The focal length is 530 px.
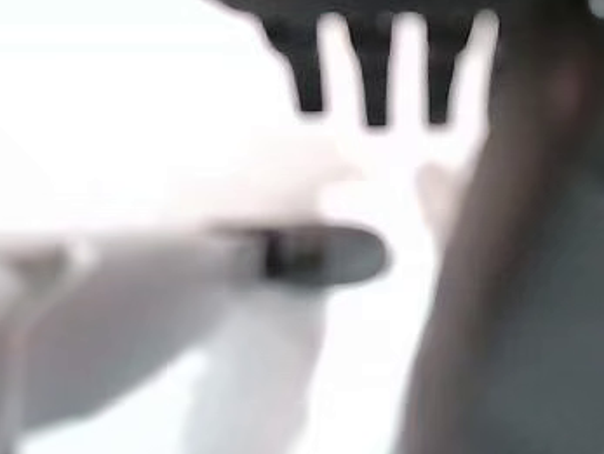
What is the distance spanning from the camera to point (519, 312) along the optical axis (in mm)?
61

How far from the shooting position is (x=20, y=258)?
21.1cm

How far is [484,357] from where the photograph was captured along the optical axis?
0.070 metres

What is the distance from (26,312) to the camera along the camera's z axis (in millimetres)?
187

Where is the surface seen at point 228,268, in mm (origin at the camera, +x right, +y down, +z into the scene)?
(-45, 26, 367)

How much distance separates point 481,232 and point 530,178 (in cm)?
1.5

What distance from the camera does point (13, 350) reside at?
0.585ft

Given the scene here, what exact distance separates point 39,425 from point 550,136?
0.193m

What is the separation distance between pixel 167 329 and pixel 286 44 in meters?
0.162

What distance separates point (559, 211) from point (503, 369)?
2.9 cm

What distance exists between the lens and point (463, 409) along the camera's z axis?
0.080m

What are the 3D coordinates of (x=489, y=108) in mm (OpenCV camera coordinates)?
(24, -15, 63)

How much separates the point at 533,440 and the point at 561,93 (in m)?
0.051

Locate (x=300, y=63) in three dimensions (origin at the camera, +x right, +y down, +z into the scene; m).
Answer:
(-0.001, -0.048, 0.155)

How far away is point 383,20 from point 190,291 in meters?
0.237

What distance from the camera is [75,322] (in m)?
0.205

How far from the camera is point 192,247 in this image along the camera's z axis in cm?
33.0

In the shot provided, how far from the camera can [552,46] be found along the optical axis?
0.157ft
